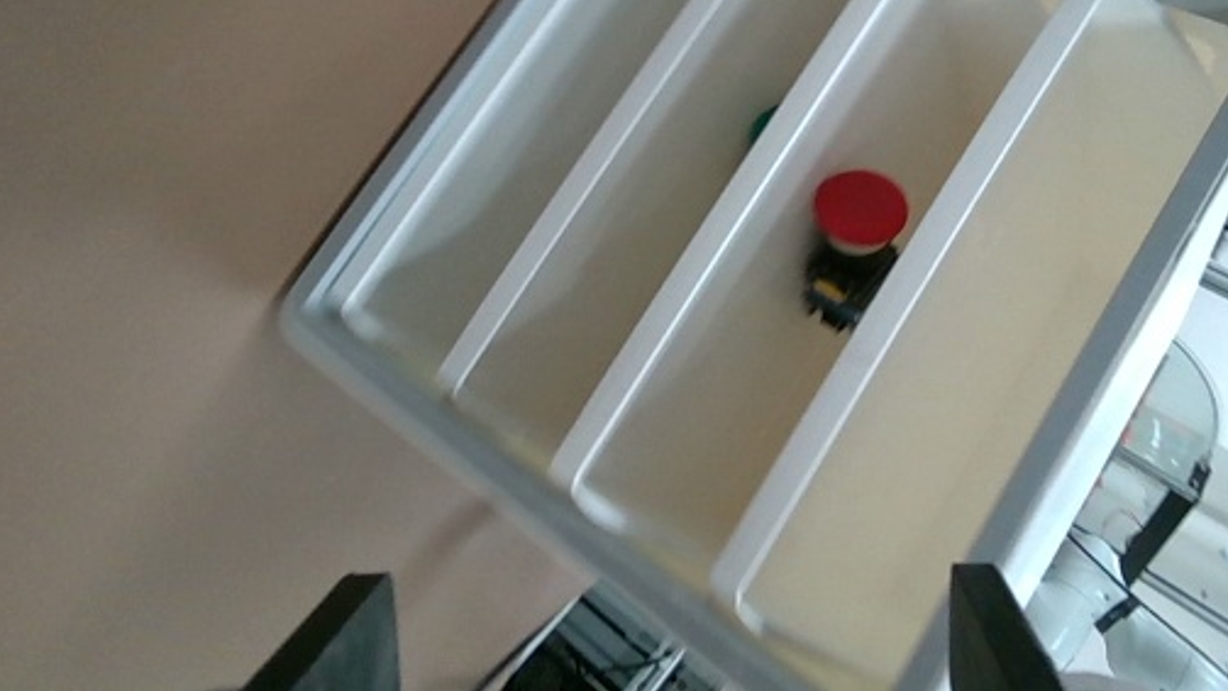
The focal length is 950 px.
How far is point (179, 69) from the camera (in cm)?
31.0
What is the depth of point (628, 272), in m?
0.411
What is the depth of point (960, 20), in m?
0.405
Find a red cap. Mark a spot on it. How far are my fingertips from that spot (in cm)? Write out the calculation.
Where the fingertips would meet: pixel (678, 590), depth ~ 16.4 cm
Red cap: pixel (863, 208), depth ~ 39.0 cm
Forward = object depth - fingertip depth = 39.0 - 16.4 = 22.6 cm
Right of the fingertips ~ 6.2 cm
Down from the fingertips ~ -7.2 cm
Total distance = sqrt(forward**2 + right**2 + down**2) = sqrt(22.6**2 + 6.2**2 + (-7.2)**2) = 24.5 cm
